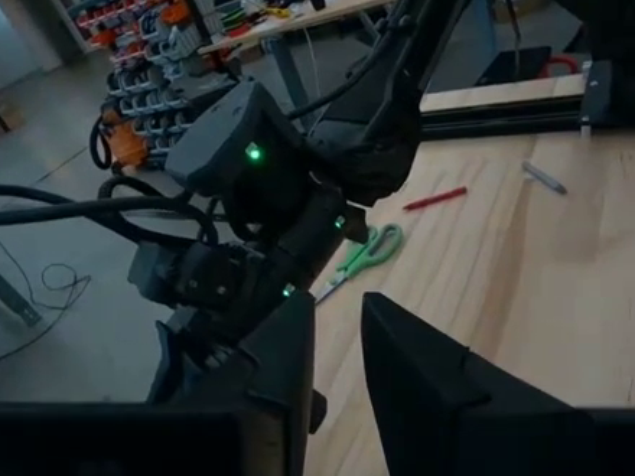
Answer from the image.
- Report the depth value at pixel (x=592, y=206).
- About 53.8 centimetres from the camera.
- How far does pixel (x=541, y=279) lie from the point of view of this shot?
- Maybe 48.2 centimetres.
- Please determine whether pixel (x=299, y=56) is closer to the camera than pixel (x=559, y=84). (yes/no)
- no
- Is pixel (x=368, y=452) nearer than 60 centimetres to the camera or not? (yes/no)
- yes
